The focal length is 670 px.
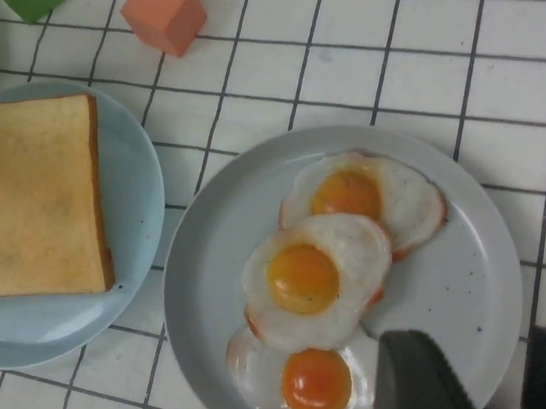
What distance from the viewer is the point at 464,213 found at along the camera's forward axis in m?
0.373

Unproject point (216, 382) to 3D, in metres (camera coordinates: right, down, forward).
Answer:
(-0.031, 0.098, 0.367)

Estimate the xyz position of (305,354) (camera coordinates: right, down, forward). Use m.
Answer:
(0.017, 0.079, 0.356)

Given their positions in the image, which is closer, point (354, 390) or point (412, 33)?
point (354, 390)

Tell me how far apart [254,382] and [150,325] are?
2.88 inches

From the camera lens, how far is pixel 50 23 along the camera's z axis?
18.87 inches

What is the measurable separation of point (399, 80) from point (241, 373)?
0.643 ft

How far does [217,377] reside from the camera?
1.210 ft

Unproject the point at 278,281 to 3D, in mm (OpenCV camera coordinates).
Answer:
(3, 42, 363)

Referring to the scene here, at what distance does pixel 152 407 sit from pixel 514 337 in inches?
7.67

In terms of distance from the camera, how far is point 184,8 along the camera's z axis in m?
0.425

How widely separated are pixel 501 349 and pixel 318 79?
0.622ft

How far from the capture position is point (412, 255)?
374 mm

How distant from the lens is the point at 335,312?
35.7 centimetres

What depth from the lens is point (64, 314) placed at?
404 millimetres

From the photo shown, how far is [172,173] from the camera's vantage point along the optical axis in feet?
1.379

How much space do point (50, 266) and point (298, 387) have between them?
0.163 meters

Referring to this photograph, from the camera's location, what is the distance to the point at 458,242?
1.218 ft

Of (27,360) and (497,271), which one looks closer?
(497,271)

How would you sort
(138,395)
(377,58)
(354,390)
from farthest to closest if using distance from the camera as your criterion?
(377,58)
(138,395)
(354,390)

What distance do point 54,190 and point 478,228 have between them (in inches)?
9.46

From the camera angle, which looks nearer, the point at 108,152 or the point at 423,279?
the point at 423,279

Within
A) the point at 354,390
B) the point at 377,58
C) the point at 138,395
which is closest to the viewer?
the point at 354,390
